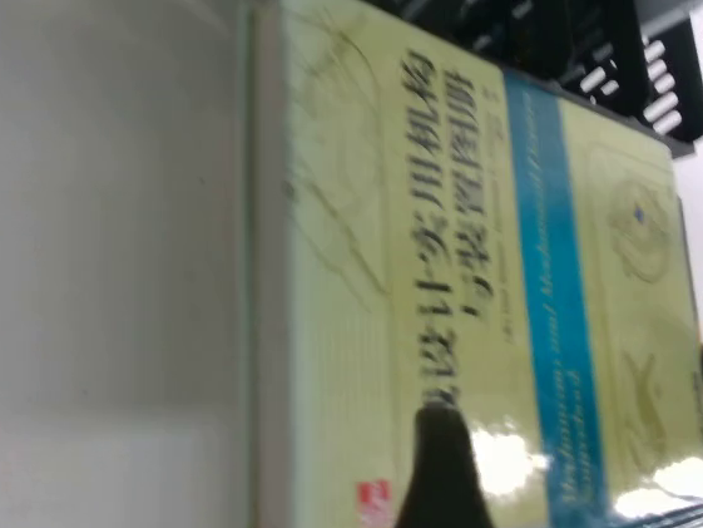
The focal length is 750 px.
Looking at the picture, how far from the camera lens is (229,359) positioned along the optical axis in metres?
0.305

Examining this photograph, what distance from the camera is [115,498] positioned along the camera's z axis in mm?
258

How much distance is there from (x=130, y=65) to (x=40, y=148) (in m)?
0.058

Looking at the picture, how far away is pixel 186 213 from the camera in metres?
0.307

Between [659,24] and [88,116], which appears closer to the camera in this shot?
[88,116]

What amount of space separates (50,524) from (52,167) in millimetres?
122

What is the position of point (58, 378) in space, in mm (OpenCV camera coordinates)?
(-99, 38, 253)

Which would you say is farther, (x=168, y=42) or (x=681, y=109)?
(x=681, y=109)

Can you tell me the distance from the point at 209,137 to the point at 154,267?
0.068 m

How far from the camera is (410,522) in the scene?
0.078m

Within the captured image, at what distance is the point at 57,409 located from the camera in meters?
0.250

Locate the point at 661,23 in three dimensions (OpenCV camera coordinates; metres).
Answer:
(0.180, -0.141, 0.453)

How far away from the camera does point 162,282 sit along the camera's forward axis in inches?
11.46

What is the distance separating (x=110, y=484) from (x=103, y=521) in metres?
0.012

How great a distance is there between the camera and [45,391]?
0.816 ft

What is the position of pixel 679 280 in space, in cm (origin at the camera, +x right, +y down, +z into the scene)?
(16.2, 0.8, 38.3)

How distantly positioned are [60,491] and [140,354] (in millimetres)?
55

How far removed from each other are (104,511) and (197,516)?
37 mm

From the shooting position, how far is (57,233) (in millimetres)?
265

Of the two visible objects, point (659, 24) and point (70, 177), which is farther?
point (659, 24)

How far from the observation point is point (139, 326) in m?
0.280
